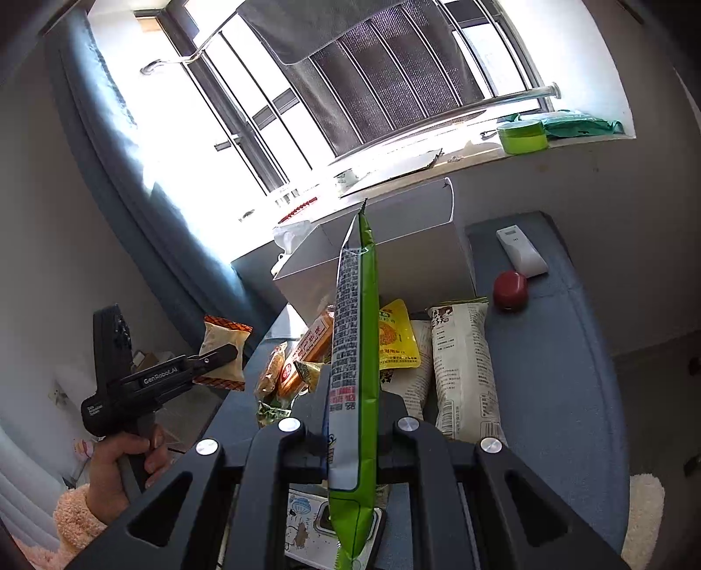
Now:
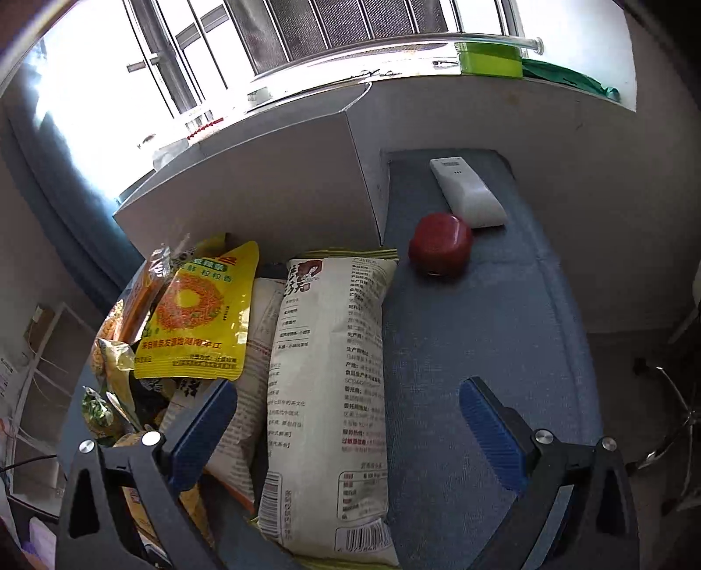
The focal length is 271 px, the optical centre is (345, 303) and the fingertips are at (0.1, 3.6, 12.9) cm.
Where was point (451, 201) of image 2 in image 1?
[513, 261]
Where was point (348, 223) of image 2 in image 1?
[456, 284]
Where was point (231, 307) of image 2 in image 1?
[401, 335]
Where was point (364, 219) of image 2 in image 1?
[465, 282]
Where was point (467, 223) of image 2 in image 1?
[524, 275]
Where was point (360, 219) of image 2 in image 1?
[462, 282]
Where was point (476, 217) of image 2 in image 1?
[529, 270]
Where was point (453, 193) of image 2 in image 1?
[514, 255]
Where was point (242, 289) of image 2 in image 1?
[404, 326]
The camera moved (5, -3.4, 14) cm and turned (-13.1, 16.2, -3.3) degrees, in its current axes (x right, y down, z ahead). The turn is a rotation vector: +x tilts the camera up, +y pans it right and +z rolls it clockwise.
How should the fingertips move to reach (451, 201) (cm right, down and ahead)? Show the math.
Same point in image 1: (513, 261)
Lens distortion: too large to triangulate
Depth: about 22.8 cm
Right of the camera: about 10.0 cm
Down from the camera: about -9.5 cm
Offset = (right, down, depth) - fingertips = (10.0, -9.5, 22.8) - (0.1, 3.6, 12.9) = (9.9, -13.1, 9.9) cm
Is that point where the fingertips would close? no
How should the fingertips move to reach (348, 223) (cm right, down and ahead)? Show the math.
Same point in image 1: (456, 284)
Lens distortion: too large to triangulate
Depth: about 20.5 cm
Right of the camera: about 0.2 cm
Down from the camera: about -6.2 cm
Offset = (right, down, depth) - fingertips = (0.2, -6.2, 20.5) - (0.1, 3.6, 12.9) = (0.1, -9.8, 7.6) cm
Is that point where the fingertips would close? no
